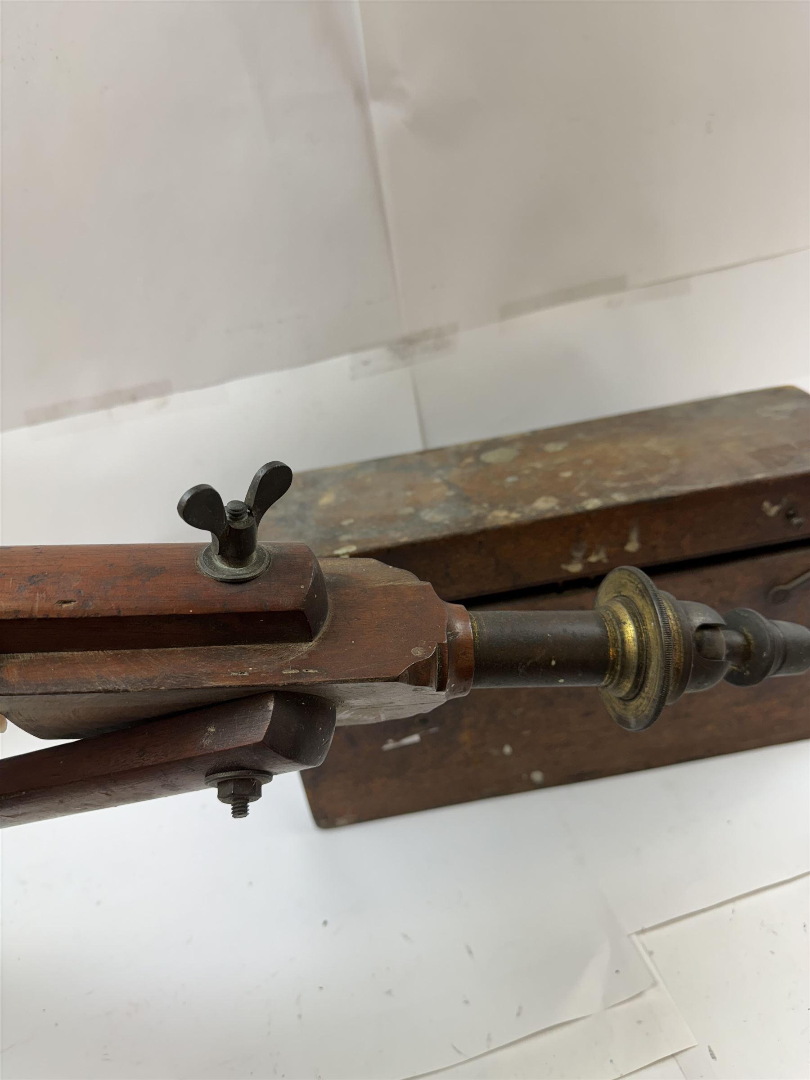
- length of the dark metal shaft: 0.050 m
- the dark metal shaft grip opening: 0.027 m
